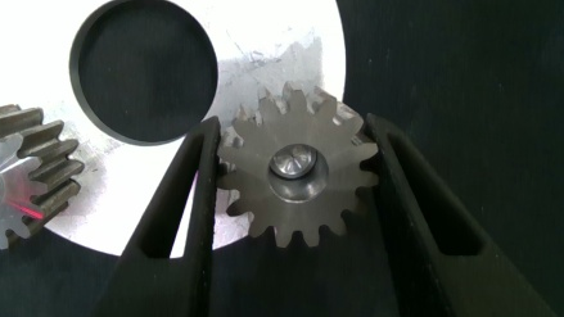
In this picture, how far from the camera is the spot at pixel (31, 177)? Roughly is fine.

12 centimeters

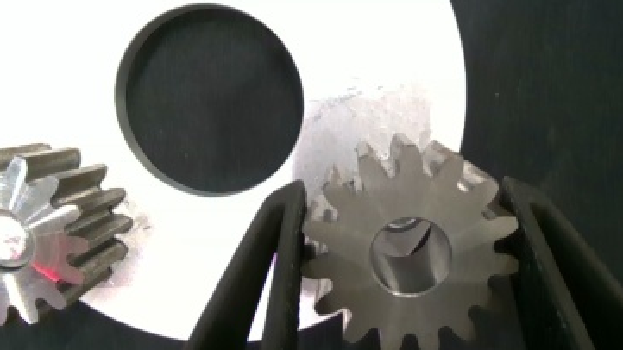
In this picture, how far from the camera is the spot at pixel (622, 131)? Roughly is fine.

15 centimeters

